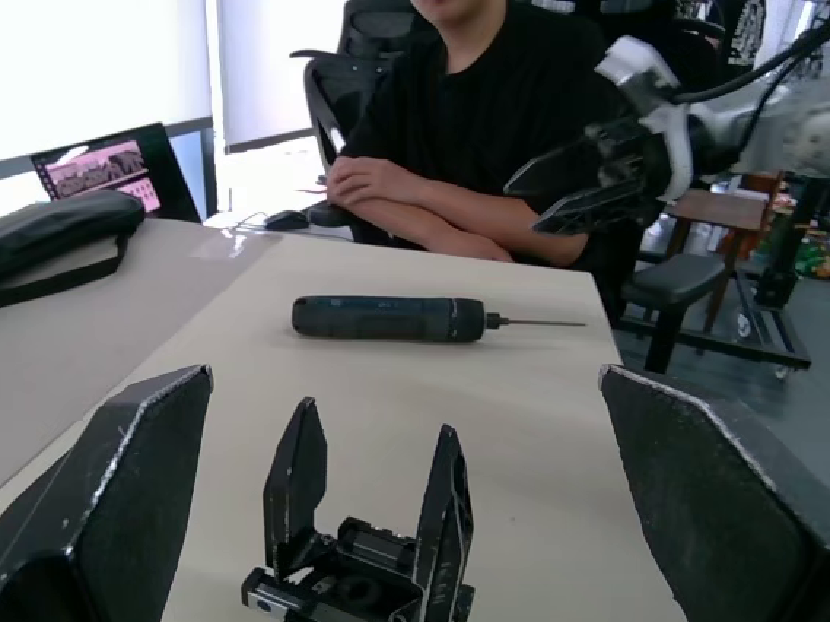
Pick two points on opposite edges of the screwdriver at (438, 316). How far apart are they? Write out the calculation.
Physical span ~ 3.8 cm
Edges: (438, 340), (439, 298)
Span in the image = sqrt((439 - 438)**2 + (340 - 298)**2) = 42 px
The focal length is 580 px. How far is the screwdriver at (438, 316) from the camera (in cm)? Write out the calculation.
Depth = focal length * physical span / span in the image = 580 * 3.8 / 42 = 52.5 cm
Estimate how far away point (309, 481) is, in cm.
20.6
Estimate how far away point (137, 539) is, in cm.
7.1
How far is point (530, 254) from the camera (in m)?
0.887
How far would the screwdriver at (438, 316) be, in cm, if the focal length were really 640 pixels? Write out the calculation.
Depth = focal length * physical span / span in the image = 640 * 3.8 / 42 = 57.9 cm
